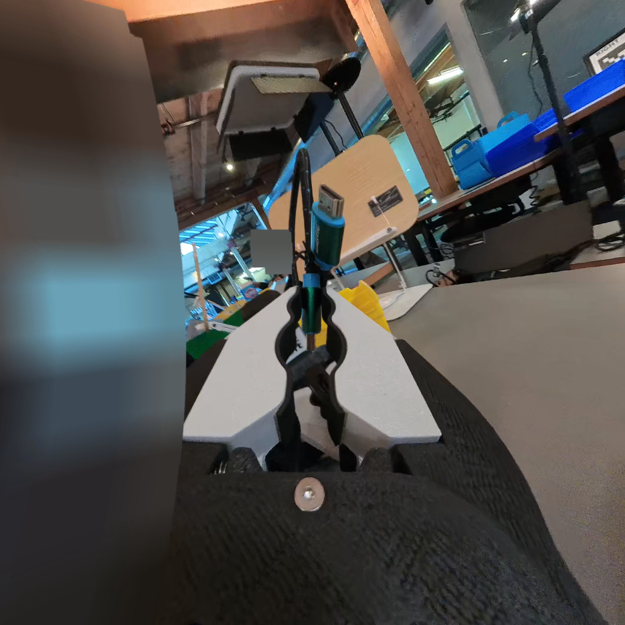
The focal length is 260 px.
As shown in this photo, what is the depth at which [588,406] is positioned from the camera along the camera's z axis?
0.203 metres

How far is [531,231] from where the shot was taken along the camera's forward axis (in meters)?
0.500

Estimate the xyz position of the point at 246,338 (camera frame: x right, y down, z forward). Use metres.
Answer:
(-0.025, 0.009, 0.097)

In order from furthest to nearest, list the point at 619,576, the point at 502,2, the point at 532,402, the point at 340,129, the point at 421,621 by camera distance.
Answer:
the point at 340,129 > the point at 502,2 > the point at 532,402 > the point at 619,576 > the point at 421,621

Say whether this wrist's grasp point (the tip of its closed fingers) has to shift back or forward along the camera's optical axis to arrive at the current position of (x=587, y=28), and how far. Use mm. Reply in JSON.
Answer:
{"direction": "forward", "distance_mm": 2188}

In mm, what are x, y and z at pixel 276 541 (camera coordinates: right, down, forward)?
(-6, 39, 44)

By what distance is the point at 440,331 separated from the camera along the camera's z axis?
41.5 cm

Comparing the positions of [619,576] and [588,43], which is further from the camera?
[588,43]

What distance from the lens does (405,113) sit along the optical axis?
255.5cm

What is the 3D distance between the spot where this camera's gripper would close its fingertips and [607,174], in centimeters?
209.9

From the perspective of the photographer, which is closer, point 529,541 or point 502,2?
point 529,541

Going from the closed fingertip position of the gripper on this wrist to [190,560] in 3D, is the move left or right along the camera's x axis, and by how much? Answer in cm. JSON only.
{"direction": "left", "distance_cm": 1.9}

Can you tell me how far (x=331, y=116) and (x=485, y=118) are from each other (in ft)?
8.448

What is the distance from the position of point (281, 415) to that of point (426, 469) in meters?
0.037

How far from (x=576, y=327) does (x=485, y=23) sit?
4.333 m

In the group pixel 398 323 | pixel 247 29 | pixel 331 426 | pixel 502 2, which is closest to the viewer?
pixel 331 426

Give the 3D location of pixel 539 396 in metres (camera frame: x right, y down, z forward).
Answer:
(0.200, 0.074, 0.231)

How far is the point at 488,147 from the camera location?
5.598ft

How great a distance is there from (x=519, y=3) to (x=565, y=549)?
177.5cm

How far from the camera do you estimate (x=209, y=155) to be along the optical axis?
4835 mm

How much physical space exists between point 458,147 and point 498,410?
2.201m

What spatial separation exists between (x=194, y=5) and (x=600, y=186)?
3.236 m

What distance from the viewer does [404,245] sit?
174.65 inches

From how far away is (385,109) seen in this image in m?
4.228

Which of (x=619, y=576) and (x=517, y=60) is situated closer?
(x=619, y=576)

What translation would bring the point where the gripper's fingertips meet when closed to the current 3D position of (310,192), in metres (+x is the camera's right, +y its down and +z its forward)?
(-0.001, -0.051, -0.012)

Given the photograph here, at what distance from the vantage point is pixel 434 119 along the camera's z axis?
370.9 centimetres
